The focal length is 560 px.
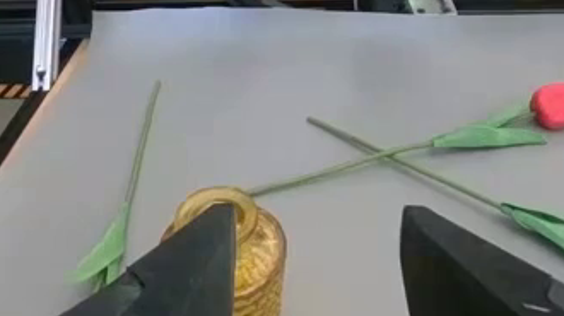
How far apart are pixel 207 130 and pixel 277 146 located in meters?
0.07

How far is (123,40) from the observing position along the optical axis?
64.2cm

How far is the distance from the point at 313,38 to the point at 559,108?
0.887ft

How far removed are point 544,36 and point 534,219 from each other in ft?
0.99

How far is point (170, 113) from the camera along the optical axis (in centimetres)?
53.2

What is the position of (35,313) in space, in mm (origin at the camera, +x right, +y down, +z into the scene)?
(-166, 104, 370)

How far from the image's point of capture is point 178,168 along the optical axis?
0.47 metres

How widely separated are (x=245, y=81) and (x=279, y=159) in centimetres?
12.9

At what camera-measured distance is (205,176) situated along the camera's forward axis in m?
0.47

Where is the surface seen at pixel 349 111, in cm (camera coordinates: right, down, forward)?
(6.4, -4.4, 52.4)

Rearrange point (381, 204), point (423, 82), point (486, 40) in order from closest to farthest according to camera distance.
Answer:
point (381, 204), point (423, 82), point (486, 40)

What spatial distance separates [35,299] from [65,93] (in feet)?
0.84

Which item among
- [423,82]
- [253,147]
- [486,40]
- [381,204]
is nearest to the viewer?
[381,204]

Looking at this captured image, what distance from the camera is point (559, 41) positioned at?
60.3 centimetres

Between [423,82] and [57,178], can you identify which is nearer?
[57,178]

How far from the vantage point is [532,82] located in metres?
0.55

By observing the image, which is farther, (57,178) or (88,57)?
(88,57)

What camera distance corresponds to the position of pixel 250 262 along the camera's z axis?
295 millimetres

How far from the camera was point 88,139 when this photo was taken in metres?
0.51

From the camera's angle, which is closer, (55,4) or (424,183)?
(424,183)

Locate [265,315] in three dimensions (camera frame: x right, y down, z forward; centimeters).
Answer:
(-0.9, 9.0, 32.1)

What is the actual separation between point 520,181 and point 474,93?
0.12m

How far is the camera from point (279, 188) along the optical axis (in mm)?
451
